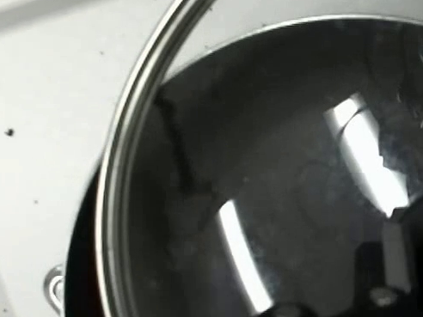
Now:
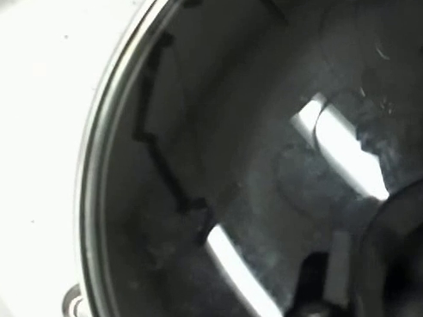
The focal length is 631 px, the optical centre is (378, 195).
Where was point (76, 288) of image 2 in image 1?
[58, 267]
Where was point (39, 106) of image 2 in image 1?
[65, 106]
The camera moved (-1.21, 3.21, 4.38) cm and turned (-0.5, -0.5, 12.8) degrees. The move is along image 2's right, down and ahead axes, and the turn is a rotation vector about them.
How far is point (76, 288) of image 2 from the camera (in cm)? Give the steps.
Same point in image 1: (58, 267)
Lens distortion: small
With the camera's turn undone = (58, 267) rotated by (0.5, 0.5, -12.8) degrees = (88, 329)
Disparity in y = 329 - 288 = 41 px
Pixels from centre = 329 - 195 = 134 px
Depth = (focal length * move down - pixels from centre * move ahead) / disparity = (631 * 3.21 - 134 * 4.38) / 41 = (2025.51 - 586.92) / 41 = 1438.59 / 41 = 35.1 cm
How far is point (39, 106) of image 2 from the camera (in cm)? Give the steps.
Same point in image 1: (65, 106)
Lens distortion: small
With the camera's turn undone = (65, 106) rotated by (0.5, 0.5, -12.8) degrees = (59, 172)
Disparity in y = 172 - 106 = 66 px
Pixels from centre = 172 - 195 = -23 px
Depth = (focal length * move down - pixels from centre * move ahead) / disparity = (631 * 3.21 - (-23) * 4.38) / 66 = (2025.51 - (-100.74)) / 66 = 2126.25 / 66 = 32.2 cm
